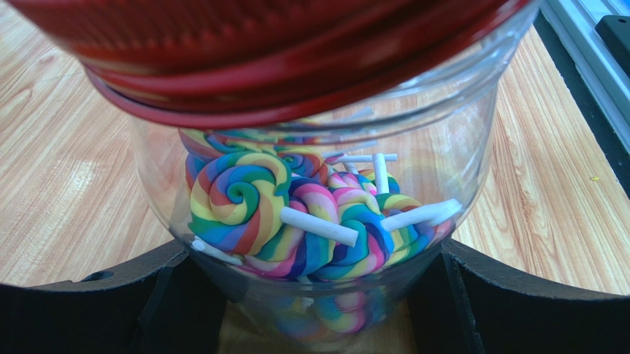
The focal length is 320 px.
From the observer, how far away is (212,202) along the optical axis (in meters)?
0.077

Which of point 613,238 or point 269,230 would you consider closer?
point 269,230

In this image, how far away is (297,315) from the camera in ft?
0.301

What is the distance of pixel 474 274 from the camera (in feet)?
0.257

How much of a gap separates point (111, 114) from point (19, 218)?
0.074 metres

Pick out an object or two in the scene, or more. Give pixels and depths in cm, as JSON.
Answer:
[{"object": "jar", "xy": [462, 140], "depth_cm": 18.8}, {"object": "candies", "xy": [236, 195], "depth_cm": 7.6}]

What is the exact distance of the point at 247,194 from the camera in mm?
76

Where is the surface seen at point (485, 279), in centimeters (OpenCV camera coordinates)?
(3.8, 2.3, 7.4)

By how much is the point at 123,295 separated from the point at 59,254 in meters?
0.112

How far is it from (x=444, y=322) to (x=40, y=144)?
22.0 cm

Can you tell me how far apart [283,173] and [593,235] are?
16.9cm

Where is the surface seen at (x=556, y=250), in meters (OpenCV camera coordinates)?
(0.115, 0.034, 0.153)

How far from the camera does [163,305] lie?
0.251ft

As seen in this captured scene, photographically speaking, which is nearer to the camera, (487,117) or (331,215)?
(331,215)

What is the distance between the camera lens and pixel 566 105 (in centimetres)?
21.6

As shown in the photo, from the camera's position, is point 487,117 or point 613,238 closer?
point 613,238

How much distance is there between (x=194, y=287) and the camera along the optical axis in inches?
3.74

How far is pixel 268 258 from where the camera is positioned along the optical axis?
74 mm
